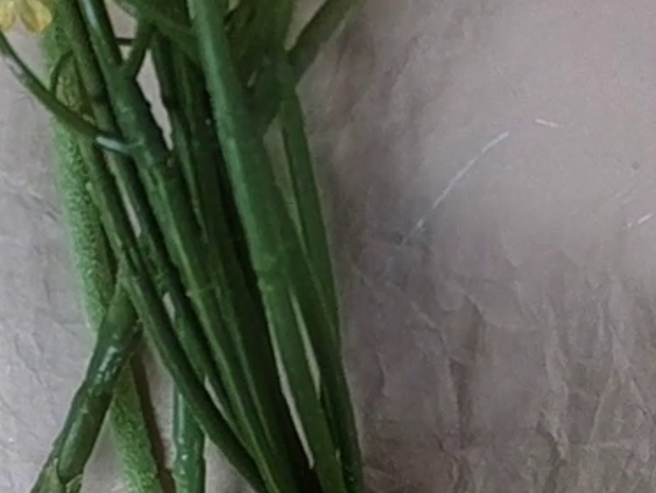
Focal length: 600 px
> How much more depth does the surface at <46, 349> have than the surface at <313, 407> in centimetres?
Around 2.2 centimetres, I think.
